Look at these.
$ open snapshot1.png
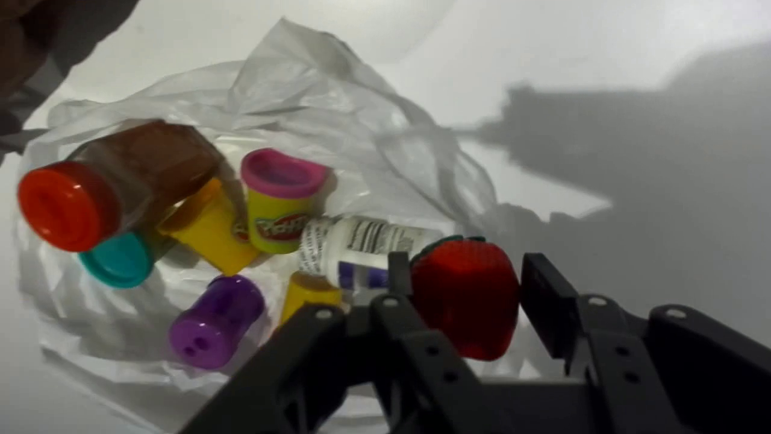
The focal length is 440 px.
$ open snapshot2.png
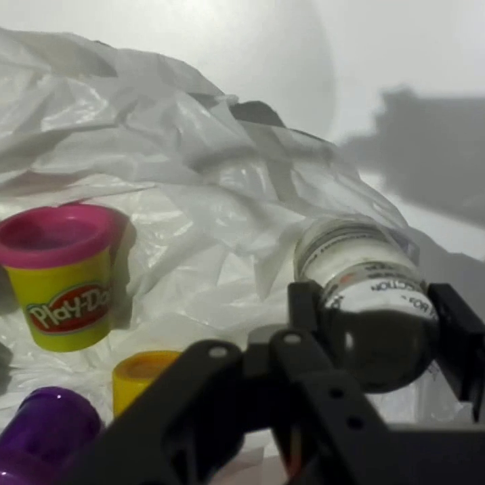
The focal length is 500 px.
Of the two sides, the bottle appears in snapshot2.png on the right.
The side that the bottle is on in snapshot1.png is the left.
